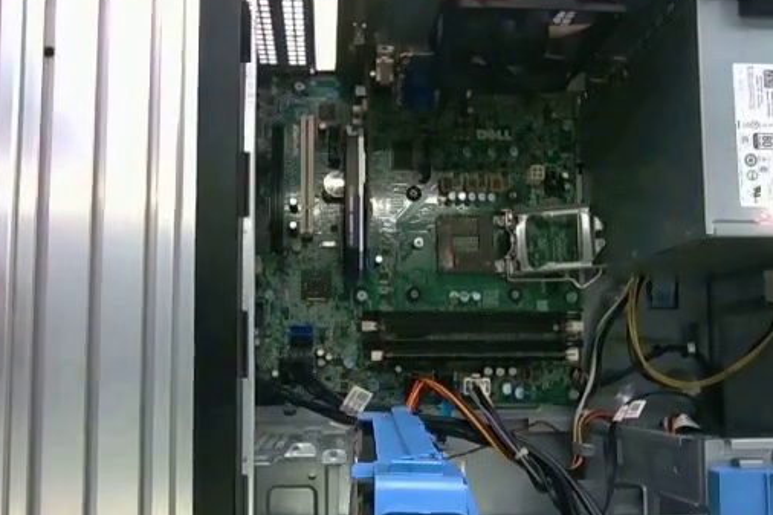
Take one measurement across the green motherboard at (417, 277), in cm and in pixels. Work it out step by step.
Real size ≈ 19.3 cm
Endpoints: (415, 374), (421, 116)
Size in the image = √((421 − 415)² + (374 − 116)²) = 258 px
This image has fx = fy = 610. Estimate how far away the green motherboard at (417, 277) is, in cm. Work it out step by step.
Distance from the camera = focal length × real size ÷ size in the image = 610 × 19.3 ÷ 258 = 45.6 cm
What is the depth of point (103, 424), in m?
0.442
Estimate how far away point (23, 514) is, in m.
0.434
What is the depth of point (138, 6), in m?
0.464
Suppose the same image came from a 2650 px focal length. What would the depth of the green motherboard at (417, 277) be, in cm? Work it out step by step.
Distance from the camera = focal length × real size ÷ size in the image = 2650 × 19.3 ÷ 258 = 198.2 cm
